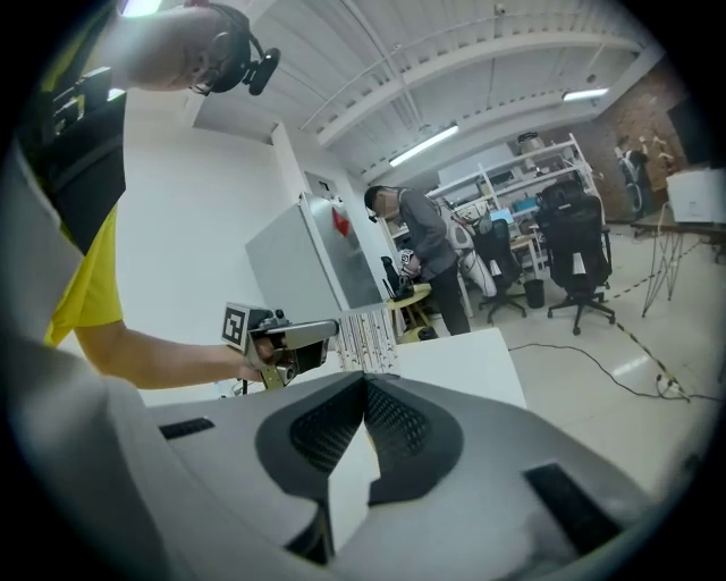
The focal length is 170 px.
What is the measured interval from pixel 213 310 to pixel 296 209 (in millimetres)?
740

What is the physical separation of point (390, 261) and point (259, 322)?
2.629 meters

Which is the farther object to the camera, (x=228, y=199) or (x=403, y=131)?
(x=403, y=131)

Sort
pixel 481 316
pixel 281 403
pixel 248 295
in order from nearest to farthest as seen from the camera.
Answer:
pixel 281 403 → pixel 248 295 → pixel 481 316

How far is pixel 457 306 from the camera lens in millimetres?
1169

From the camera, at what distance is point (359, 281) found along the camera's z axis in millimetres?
975

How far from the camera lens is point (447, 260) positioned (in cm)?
105.6

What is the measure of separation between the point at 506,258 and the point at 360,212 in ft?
5.960

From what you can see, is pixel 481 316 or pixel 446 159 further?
pixel 446 159

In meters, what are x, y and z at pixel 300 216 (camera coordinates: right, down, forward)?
(-0.306, -0.349, 0.774)

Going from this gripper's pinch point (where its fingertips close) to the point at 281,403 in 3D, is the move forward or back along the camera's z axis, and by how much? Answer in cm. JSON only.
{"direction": "back", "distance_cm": 4.2}

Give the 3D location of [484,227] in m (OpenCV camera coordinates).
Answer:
(1.112, -0.552, 1.332)

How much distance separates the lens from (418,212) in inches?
39.31

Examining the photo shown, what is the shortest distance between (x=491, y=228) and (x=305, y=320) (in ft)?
5.736

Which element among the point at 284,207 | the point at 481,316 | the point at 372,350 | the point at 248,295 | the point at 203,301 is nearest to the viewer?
the point at 372,350

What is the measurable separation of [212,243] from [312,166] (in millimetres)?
1311

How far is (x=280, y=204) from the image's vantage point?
1421 millimetres

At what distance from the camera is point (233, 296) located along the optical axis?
3.004ft

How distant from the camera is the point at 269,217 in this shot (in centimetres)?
128.7

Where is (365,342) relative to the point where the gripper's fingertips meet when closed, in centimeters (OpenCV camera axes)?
(1.1, 2.0, 11.9)

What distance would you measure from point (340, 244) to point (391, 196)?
58.6cm

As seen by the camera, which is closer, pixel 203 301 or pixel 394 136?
pixel 203 301

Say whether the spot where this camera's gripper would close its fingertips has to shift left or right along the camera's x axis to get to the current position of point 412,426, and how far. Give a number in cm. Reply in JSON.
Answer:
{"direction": "right", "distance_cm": 2.9}

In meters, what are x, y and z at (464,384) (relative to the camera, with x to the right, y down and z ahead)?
(0.229, 0.218, 0.327)

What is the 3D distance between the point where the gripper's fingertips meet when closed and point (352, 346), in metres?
0.130

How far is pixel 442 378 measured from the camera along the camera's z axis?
373 millimetres

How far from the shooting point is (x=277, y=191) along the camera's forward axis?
4.670ft
